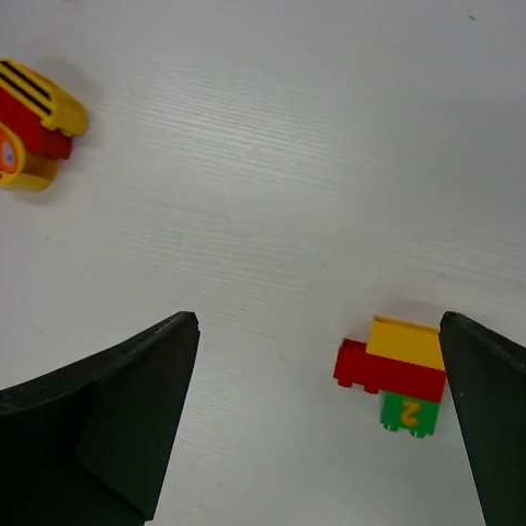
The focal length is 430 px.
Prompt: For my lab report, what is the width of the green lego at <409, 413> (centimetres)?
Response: About 2 centimetres, judging by the image.

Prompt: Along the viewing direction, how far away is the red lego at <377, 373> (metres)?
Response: 0.25 metres, roughly.

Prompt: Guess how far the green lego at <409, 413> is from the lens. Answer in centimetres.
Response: That's 25 centimetres.

